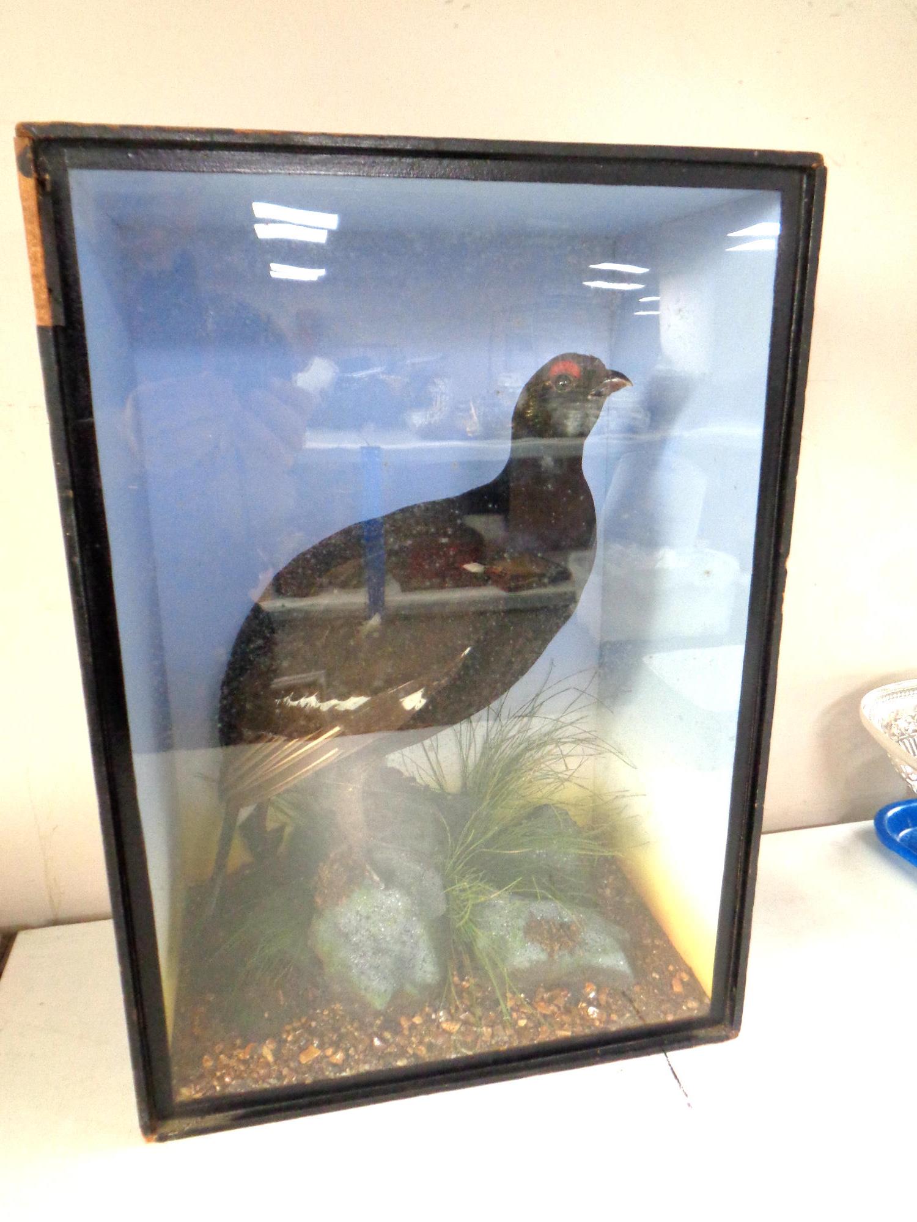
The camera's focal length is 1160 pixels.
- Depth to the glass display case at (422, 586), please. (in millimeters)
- 801 millimeters.
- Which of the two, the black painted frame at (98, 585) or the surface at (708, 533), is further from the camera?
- The surface at (708, 533).
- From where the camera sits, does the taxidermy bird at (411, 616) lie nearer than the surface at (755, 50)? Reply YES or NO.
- YES.
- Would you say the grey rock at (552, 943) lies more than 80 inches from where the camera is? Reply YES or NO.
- NO.
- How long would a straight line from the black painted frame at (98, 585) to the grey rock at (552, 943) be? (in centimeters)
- 45.1 centimeters.
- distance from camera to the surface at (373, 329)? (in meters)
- 0.755 meters.
